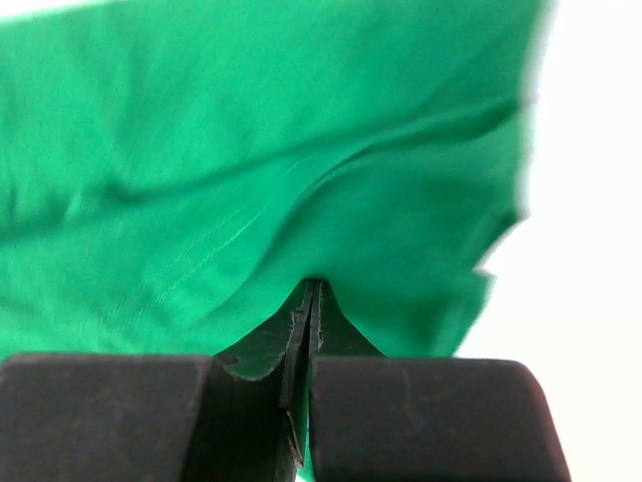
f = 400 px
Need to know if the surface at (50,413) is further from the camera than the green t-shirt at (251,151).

No

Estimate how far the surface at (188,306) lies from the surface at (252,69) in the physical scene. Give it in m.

0.090

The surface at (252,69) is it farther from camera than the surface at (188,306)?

No

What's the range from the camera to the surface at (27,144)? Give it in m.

0.133

